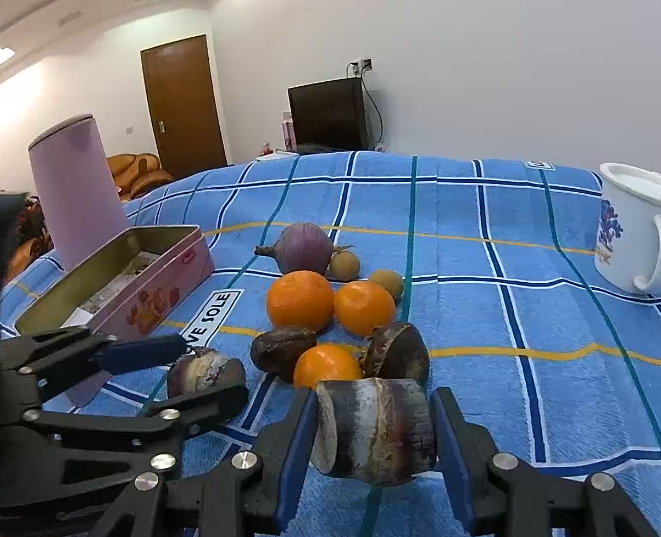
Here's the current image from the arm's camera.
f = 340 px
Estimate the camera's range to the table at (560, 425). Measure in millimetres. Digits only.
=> 126
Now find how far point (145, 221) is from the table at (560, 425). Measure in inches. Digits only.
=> 23.1
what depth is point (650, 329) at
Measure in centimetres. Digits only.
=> 16.5
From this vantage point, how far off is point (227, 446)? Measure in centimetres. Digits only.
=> 15.4
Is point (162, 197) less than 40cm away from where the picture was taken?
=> No
